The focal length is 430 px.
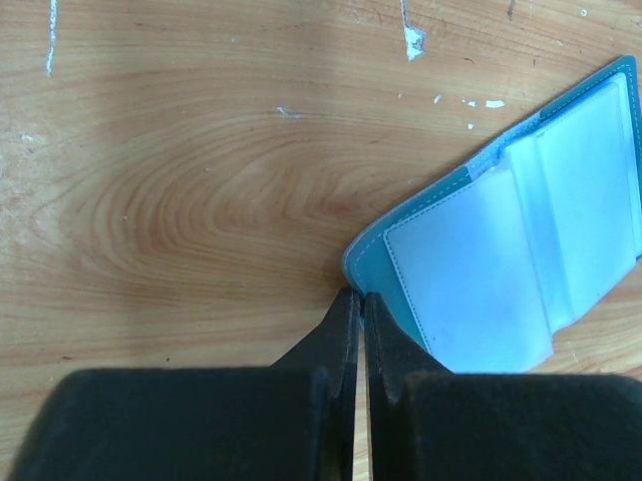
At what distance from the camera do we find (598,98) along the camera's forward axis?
0.556 feet

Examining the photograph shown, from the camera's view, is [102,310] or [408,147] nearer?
[102,310]

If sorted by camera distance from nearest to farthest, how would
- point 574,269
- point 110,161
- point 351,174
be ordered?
point 110,161, point 351,174, point 574,269

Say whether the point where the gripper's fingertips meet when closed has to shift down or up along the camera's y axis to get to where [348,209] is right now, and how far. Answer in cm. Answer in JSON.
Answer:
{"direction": "up", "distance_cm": 3.0}

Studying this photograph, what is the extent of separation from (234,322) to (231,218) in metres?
0.033

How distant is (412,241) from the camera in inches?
5.95

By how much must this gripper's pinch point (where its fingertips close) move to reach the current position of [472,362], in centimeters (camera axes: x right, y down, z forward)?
(5.1, 3.3, 3.3)

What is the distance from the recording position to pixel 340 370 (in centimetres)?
7.9

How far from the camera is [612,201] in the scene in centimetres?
19.5

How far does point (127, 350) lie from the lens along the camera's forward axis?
12.5 cm

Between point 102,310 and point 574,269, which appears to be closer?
point 102,310

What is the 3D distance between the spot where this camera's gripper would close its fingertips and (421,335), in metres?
0.034

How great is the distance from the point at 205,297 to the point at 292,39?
7.6cm

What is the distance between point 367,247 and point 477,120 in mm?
62

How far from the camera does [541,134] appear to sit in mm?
162

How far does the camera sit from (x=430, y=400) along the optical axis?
0.034 metres

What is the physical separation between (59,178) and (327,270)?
7.7 centimetres

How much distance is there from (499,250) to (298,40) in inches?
4.35

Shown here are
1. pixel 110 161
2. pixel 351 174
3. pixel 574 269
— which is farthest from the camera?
pixel 574 269

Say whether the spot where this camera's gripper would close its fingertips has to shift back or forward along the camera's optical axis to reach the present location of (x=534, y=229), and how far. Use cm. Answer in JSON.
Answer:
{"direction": "forward", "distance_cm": 2.8}

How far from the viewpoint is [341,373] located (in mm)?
77

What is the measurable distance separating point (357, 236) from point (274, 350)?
46 mm

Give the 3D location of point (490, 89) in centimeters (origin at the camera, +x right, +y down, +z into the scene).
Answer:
(6.1, -5.4, 15.0)

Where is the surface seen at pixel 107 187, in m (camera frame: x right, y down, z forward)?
(-0.052, -0.013, 0.112)

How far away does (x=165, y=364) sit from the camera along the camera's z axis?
0.430ft

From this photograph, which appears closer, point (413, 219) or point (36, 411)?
point (36, 411)

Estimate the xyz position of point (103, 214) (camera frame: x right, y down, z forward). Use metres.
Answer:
(-0.054, -0.006, 0.113)
